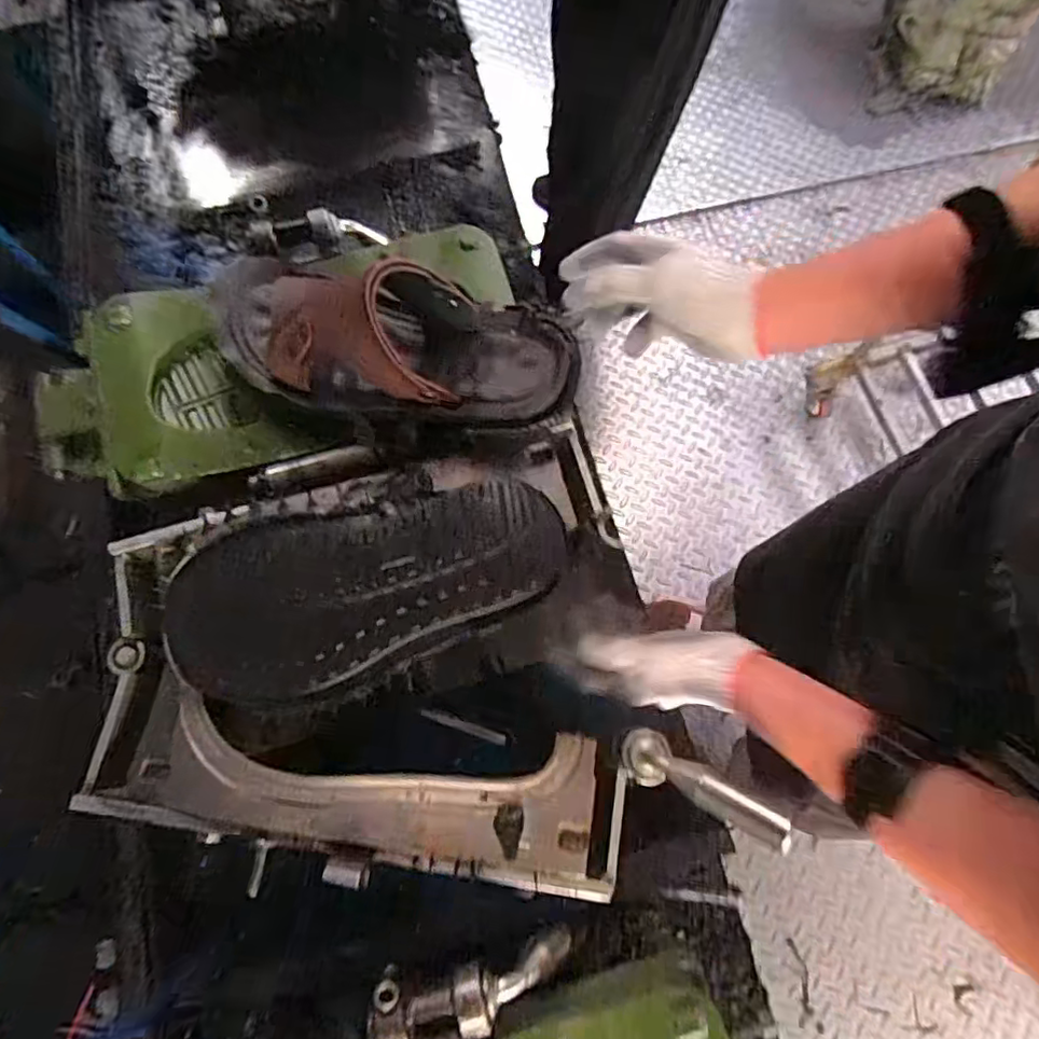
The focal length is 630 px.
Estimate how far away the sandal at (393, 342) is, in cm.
46.6
